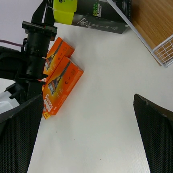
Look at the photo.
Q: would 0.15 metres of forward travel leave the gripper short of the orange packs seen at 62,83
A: Yes.
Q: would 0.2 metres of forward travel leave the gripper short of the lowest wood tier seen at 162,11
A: Yes.
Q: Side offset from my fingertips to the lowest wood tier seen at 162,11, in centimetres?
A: Right 17.2 centimetres.
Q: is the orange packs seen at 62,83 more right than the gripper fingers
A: No.
